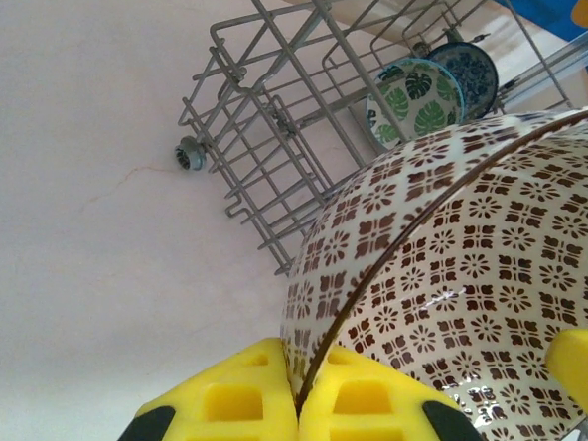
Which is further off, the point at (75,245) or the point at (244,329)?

Farther: the point at (244,329)

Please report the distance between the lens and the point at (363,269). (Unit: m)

Roughly 0.065 m from the viewpoint.

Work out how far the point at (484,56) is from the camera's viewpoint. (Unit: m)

Somewhere near 0.507 m.

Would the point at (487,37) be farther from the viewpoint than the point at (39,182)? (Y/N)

Y

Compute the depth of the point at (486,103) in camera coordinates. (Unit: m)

It's about 0.527 m away.

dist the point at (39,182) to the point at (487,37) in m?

The distance is about 0.726 m.

